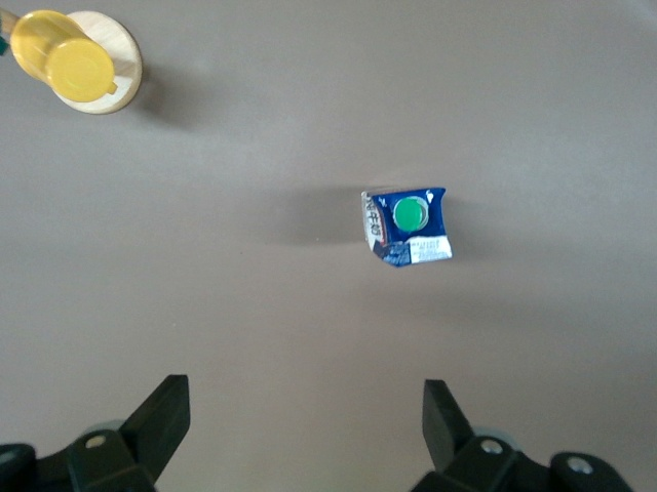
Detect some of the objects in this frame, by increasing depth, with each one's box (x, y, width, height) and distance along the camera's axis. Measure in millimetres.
- blue snack packet: [361, 188, 92, 80], 375 mm
- green bottle cap: [393, 197, 36, 36], 375 mm
- yellow plastic cup: [10, 10, 107, 92], 396 mm

